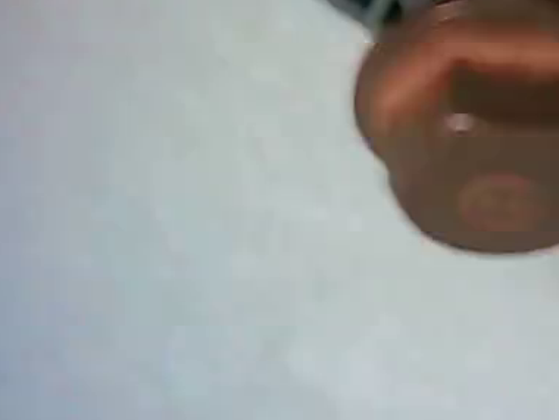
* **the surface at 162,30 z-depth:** 14 centimetres
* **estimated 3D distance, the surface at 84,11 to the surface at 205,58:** 3 centimetres
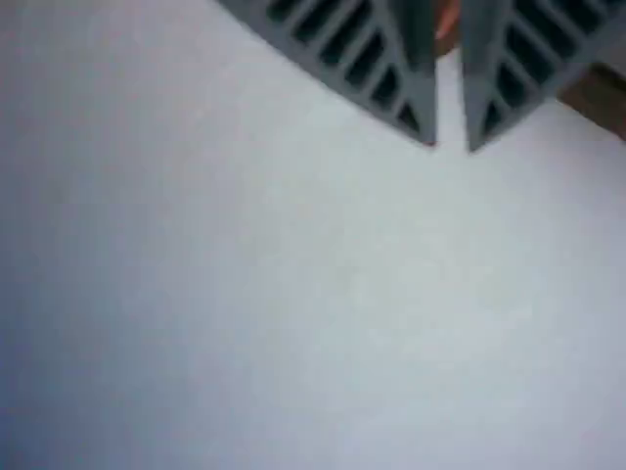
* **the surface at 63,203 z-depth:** 26 centimetres
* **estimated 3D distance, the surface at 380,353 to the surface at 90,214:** 18 centimetres
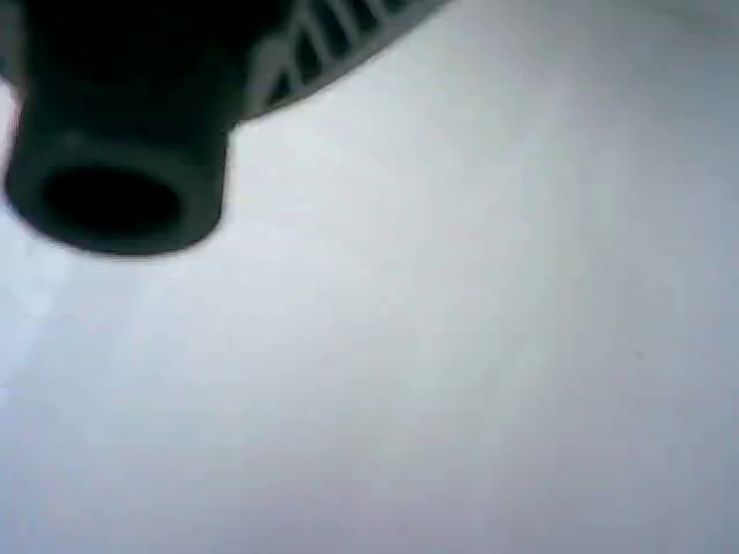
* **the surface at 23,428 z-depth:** 22 centimetres
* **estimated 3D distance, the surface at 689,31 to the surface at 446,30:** 11 centimetres
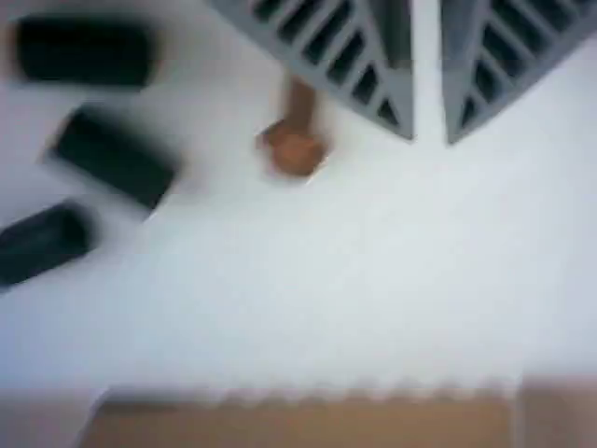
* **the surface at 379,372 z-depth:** 22 centimetres
